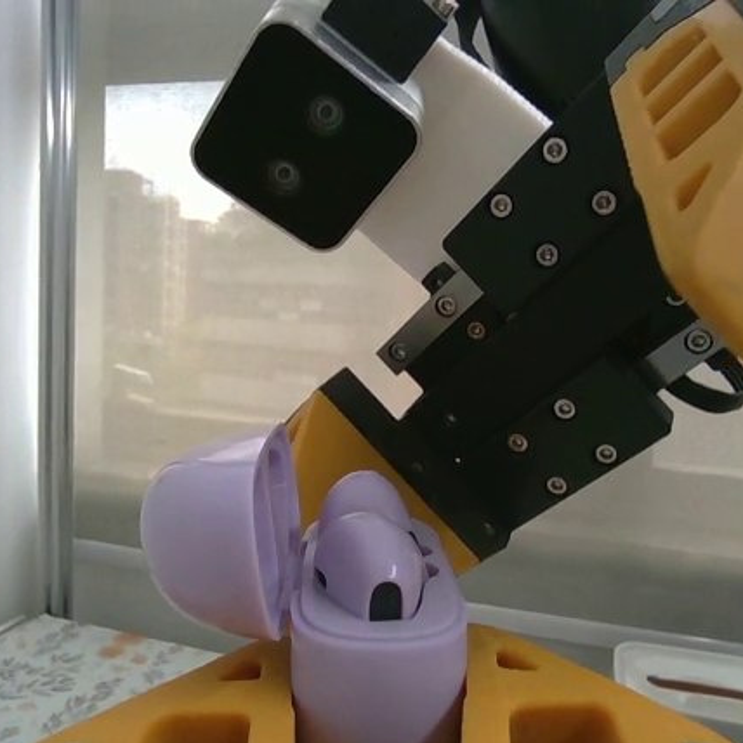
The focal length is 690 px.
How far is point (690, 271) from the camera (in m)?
0.070
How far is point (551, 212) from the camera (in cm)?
14.7
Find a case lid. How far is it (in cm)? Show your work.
Location: (221, 507)
Opposite edges: (220, 441), (220, 629)
Size in the image = 629 - 441 = 188 px
Actual size ~ 2.2 cm
Depth = focal length * actual size / size in the image = 690 * 2.2 / 188 = 8.1 cm
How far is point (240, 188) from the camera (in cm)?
15.7
